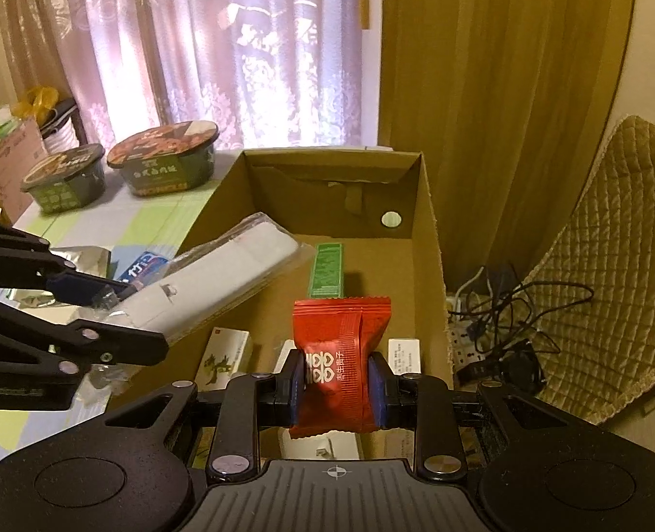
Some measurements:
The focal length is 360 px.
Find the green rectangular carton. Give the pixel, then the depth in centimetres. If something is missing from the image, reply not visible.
<327, 269>, 34.0 centimetres
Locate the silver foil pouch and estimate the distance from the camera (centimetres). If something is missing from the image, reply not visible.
<82, 260>, 41.6 centimetres
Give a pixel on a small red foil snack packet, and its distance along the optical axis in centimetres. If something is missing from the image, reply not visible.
<339, 354>, 13.8 centimetres
